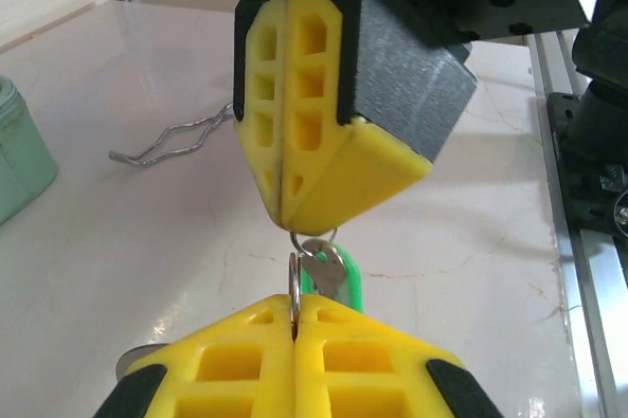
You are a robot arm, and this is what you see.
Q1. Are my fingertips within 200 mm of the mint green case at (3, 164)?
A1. nope

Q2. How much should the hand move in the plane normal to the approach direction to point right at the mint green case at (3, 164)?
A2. 225 mm left / 67 mm down

